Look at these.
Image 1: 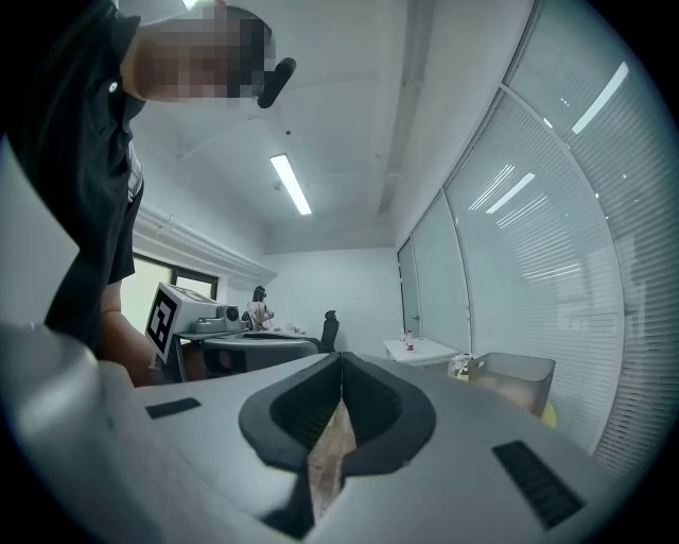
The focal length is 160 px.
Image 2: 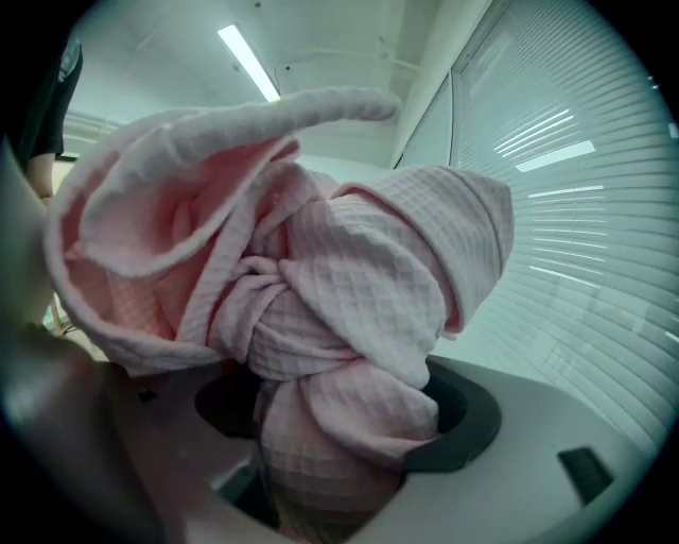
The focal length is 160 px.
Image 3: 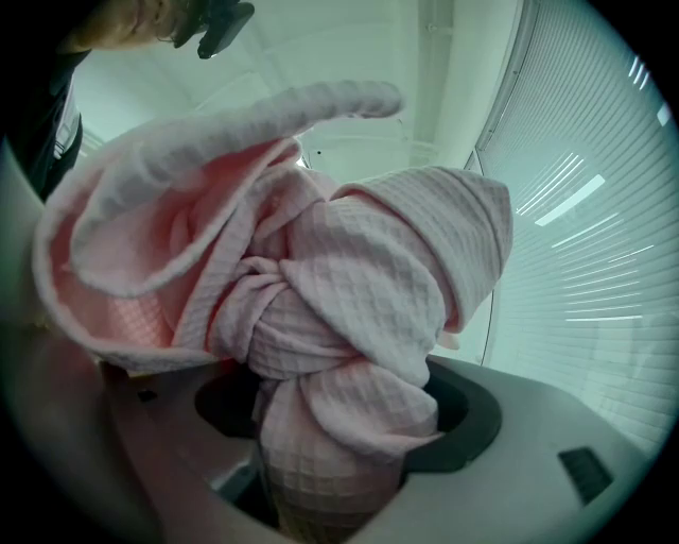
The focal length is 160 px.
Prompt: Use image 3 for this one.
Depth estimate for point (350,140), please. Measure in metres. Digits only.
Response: 1.88

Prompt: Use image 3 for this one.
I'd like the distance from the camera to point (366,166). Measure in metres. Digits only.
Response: 2.31

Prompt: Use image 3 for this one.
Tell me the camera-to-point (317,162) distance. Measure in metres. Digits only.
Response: 2.36

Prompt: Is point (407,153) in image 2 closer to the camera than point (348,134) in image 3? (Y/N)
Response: Y

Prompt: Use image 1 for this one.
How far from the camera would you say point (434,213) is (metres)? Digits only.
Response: 1.64

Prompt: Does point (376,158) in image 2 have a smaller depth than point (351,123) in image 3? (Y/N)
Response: N

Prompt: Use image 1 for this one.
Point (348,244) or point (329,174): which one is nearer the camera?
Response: point (329,174)

